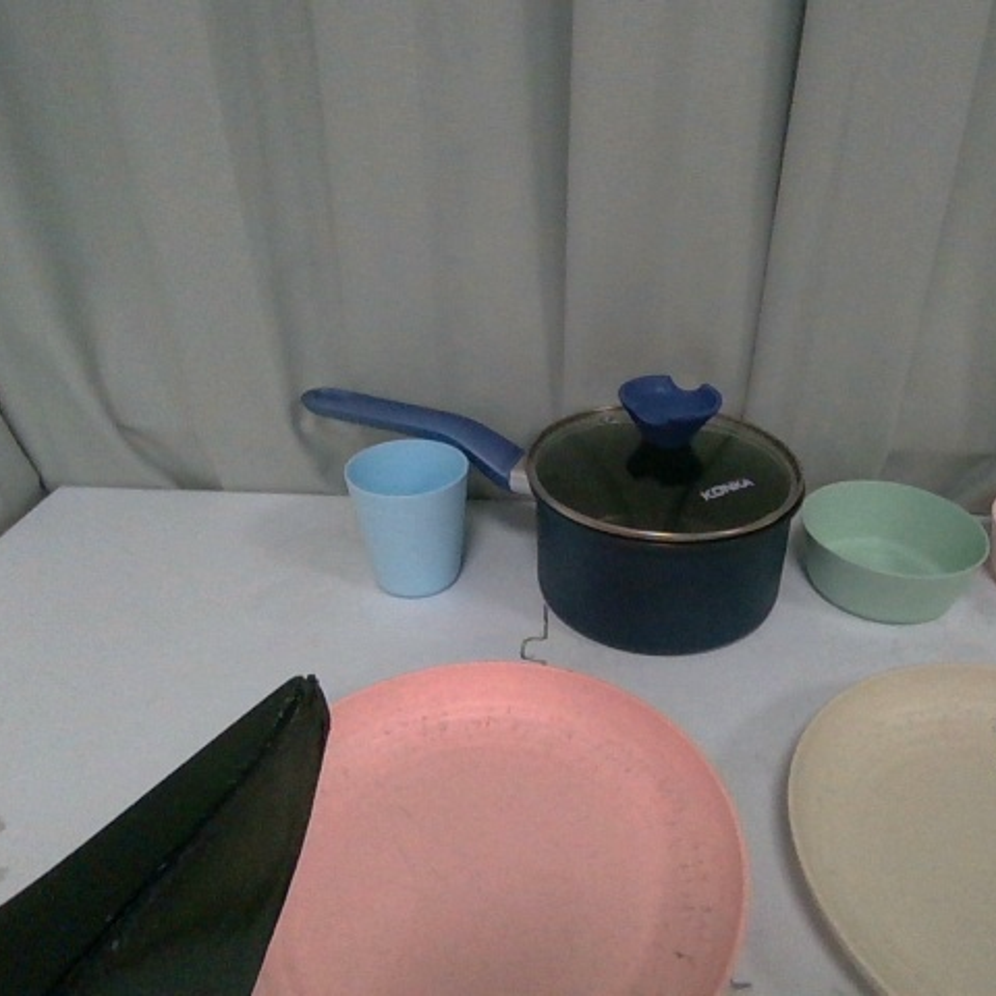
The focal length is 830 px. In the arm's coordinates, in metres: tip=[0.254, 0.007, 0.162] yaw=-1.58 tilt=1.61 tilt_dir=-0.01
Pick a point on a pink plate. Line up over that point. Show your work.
Pink plate: pixel (513, 833)
Spot straight below the gripper: below the image
Gap right in the image ≈ -0.026 m
Gap up in the image ≈ 0.191 m
Image right, in the arm's axes = (cos(yaw), sin(yaw)) = (cos(-1.58), sin(-1.58)) = (-0.009, -1.000)
Image up, in the arm's axes = (-sin(yaw), cos(yaw)) = (1.000, -0.009)
Move = gap right * image right + gap up * image up = -0.026 * (-0.009, -1.000) + 0.191 * (1.000, -0.009) = (0.191, 0.024) m
Target = tip + move = (0.254, 0.007) + (0.191, 0.024) = (0.445, 0.031) m
Length of the move = sqrt(0.191^2 + 0.024^2) = 0.193 m
Lined up before the move (within 0.02 m)? 0.193 >= 0.02, so no
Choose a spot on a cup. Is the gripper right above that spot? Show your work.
Cup: pixel (409, 517)
Spot straight below the gripper: below the image
Gap right in the image ≈ -0.099 m
Gap up in the image ≈ 0.364 m
Image right, in the arm's axes = (cos(yaw), sin(yaw)) = (cos(-1.58), sin(-1.58)) = (-0.009, -1.000)
Image up, in the arm's axes = (-sin(yaw), cos(yaw)) = (1.000, -0.009)
Move = gap right * image right + gap up * image up = -0.099 * (-0.009, -1.000) + 0.364 * (1.000, -0.009) = (0.365, 0.096) m
Target = tip + move = (0.254, 0.007) + (0.365, 0.096) = (0.619, 0.103) m
Length of the move = sqrt(0.365^2 + 0.096^2) = 0.377 m
Lined up (within 0.02 m)? 0.377 >= 0.02, so no
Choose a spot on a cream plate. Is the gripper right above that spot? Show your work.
Cream plate: pixel (905, 812)
Spot straight below the gripper: below the image
Gap right in the image ≈ 0.161 m
Gap up in the image ≈ 0.201 m
Image right, in the arm's axes = (cos(yaw), sin(yaw)) = (cos(-1.58), sin(-1.58)) = (-0.009, -1.000)
Image up, in the arm's axes = (-sin(yaw), cos(yaw)) = (1.000, -0.009)
Move = gap right * image right + gap up * image up = 0.161 * (-0.009, -1.000) + 0.201 * (1.000, -0.009) = (0.200, -0.163) m
Target = tip + move = (0.254, 0.007) + (0.200, -0.163) = (0.454, -0.156) m
Length of the move = sqrt(0.200^2 + (-0.163)^2) = 0.258 m
Lined up (within 0.02 m)? 0.258 >= 0.02, so no
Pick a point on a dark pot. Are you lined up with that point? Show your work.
Dark pot: pixel (660, 563)
Spot straight below the gripper: below the image
Gap right in the image ≈ 0.048 m
Gap up in the image ≈ 0.313 m
Image right, in the arm's axes = (cos(yaw), sin(yaw)) = (cos(-1.58), sin(-1.58)) = (-0.009, -1.000)
Image up, in the arm's axes = (-sin(yaw), cos(yaw)) = (1.000, -0.009)
Move = gap right * image right + gap up * image up = 0.048 * (-0.009, -1.000) + 0.313 * (1.000, -0.009) = (0.313, -0.051) m
Target = tip + move = (0.254, 0.007) + (0.313, -0.051) = (0.567, -0.044) m
Length of the move = sqrt(0.313^2 + (-0.051)^2) = 0.317 m
Lined up (within 0.02 m)? 0.317 >= 0.02, so no
